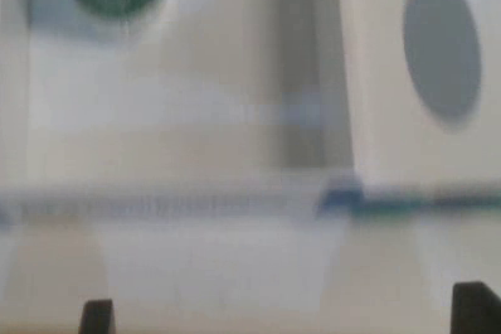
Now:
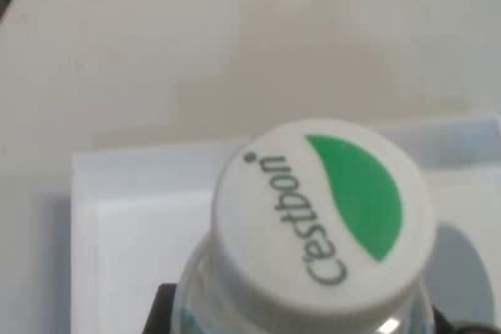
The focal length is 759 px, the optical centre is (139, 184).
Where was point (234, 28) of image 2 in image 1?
out of view
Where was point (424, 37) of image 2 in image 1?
out of view
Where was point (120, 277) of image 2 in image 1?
[56, 33]
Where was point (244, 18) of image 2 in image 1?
out of view
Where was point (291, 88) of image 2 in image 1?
out of view
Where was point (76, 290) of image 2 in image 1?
out of view
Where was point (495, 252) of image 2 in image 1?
[488, 0]
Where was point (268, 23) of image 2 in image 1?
out of view
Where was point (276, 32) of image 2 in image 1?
out of view
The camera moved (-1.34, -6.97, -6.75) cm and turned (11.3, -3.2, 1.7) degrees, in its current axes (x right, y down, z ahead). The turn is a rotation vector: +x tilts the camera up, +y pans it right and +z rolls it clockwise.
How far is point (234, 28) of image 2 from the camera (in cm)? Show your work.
In image 1: out of view, so can't triangulate
Estimated depth ≈ 68.1 cm
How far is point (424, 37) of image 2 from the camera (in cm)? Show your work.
In image 1: out of view, so can't triangulate
Estimated depth ≈ 65.9 cm
